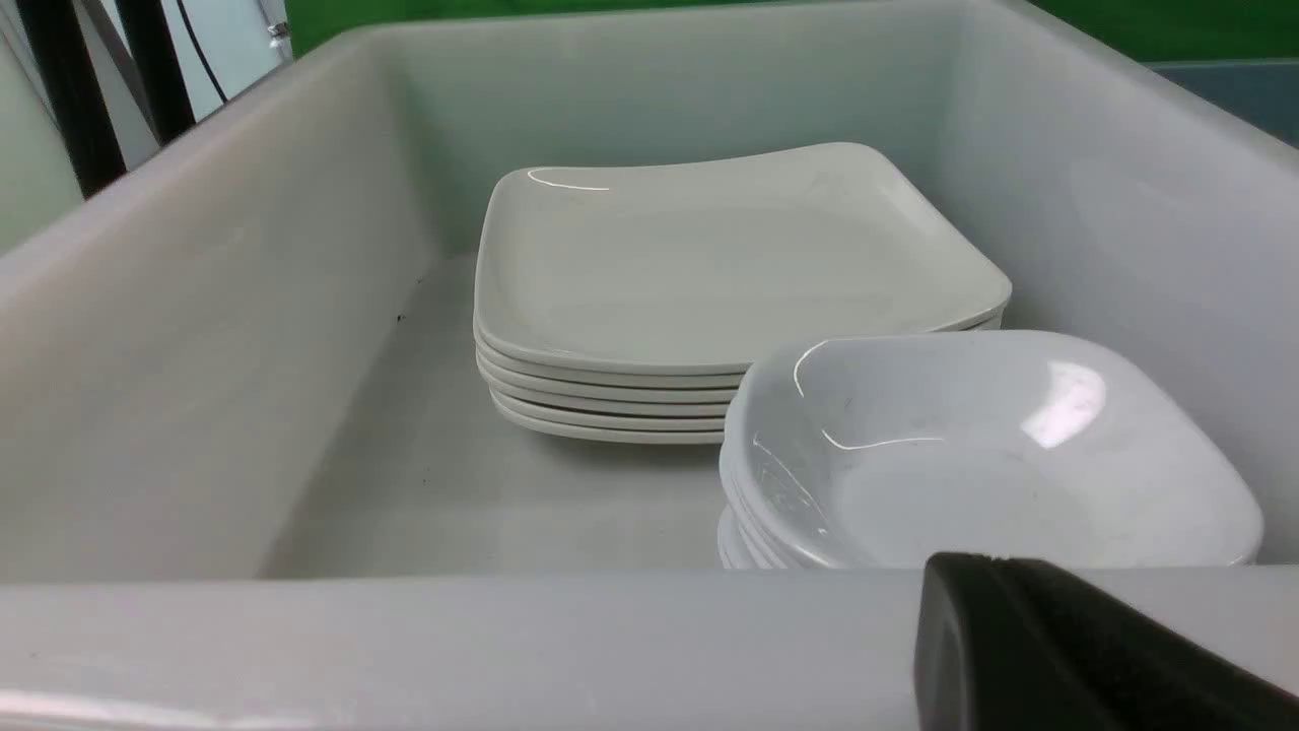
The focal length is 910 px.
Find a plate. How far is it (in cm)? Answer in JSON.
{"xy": [670, 267], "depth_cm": 45.4}
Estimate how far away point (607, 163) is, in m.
0.579
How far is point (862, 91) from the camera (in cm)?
55.3
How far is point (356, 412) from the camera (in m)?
0.446
